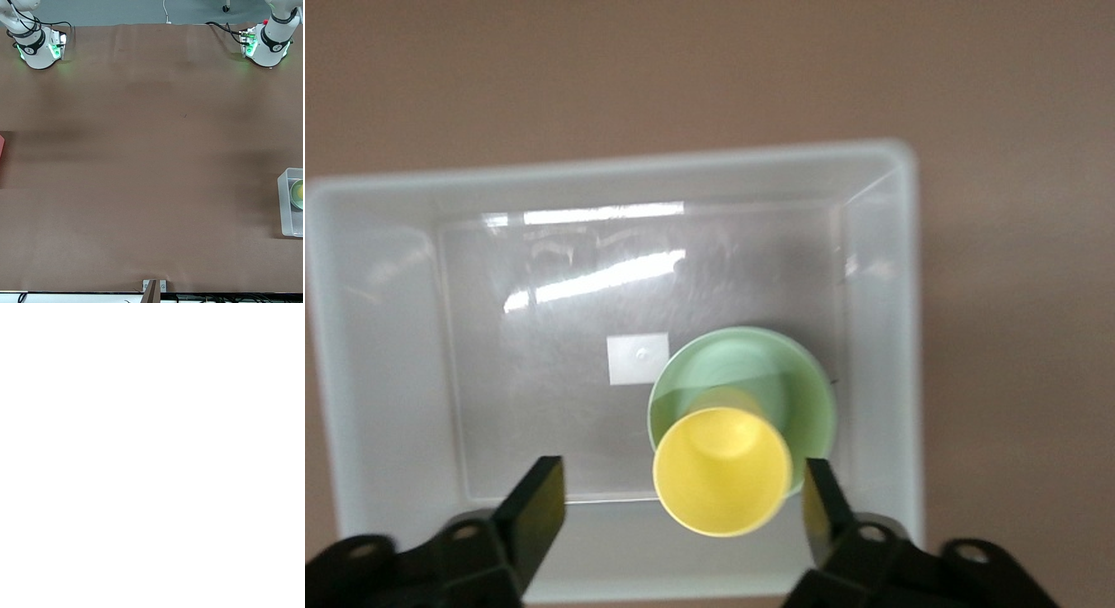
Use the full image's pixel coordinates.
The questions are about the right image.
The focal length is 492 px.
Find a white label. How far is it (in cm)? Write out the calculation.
Pixel: (639, 357)
Endpoints: (607, 362), (668, 357)
Apparent span = √((668 - 607)² + (362 - 357)²) = 61 px
True span ≈ 4.5 cm
Distance = focal length · true span / apparent span = 492 · 4.5 / 61 = 36.3 cm
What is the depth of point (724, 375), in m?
0.36
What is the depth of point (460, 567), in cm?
9.7
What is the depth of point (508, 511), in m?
0.12
